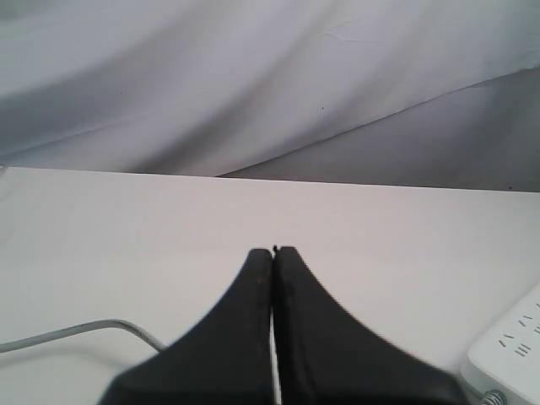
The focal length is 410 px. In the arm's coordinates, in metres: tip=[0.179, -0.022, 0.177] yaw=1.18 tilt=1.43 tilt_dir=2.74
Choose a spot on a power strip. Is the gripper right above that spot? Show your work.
Power strip: pixel (513, 353)
Going straight down, the gripper lands: below the picture
Error right in the picture ~ 0.220 m
Error up in the picture ~ 0.147 m
Picture right, in the arm's axes = (cos(yaw), sin(yaw)) = (cos(1.18), sin(1.18)) = (0.381, 0.925)
Picture up, in the arm's axes = (-sin(yaw), cos(yaw)) = (-0.925, 0.381)
Move = error right * picture right + error up * picture up = 0.220 * (0.381, 0.925) + 0.147 * (-0.925, 0.381) = (-0.052, 0.260) m
New position = tip + move = (0.179, -0.022) + (-0.052, 0.260) = (0.127, 0.238) m
Length of the move = sqrt((-0.052)**2 + 0.260**2) = 0.265 m
Lined up (within 0.02 m)? 0.265 >= 0.02, so no
